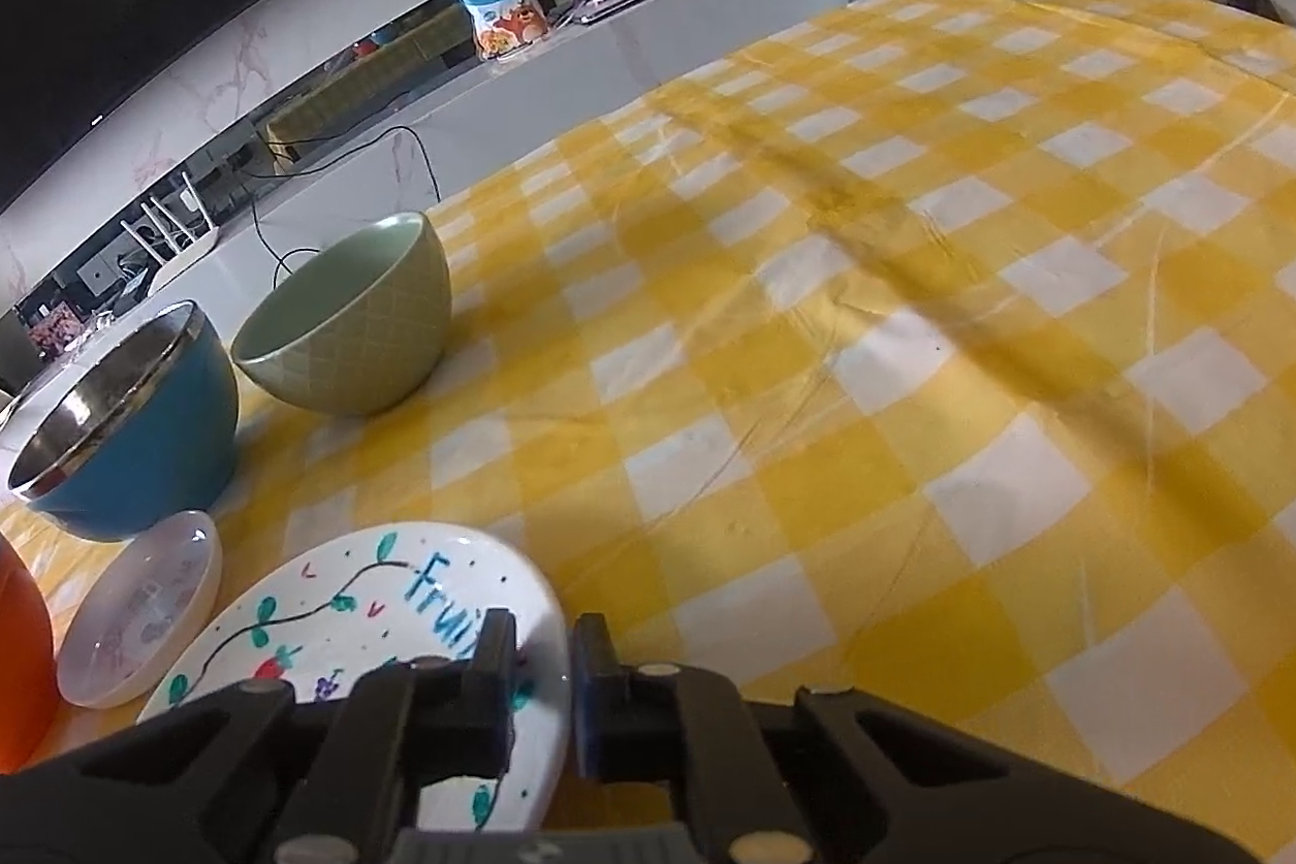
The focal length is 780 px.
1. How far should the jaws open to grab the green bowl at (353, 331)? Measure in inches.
3.1
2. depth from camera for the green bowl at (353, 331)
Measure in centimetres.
25.4
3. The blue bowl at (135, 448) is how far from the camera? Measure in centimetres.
26.9
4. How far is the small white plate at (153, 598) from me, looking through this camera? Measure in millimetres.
274
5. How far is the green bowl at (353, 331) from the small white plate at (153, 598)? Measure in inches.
5.3
